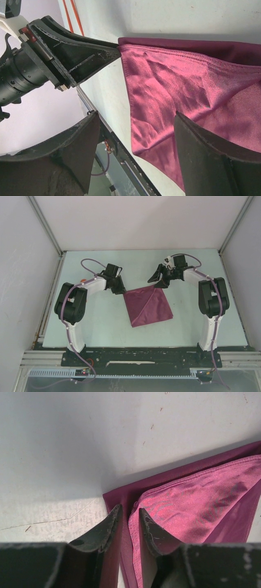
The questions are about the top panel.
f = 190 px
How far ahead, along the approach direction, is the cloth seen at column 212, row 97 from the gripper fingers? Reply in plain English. That'd be 19 mm.
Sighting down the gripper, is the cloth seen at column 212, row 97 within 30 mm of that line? No.
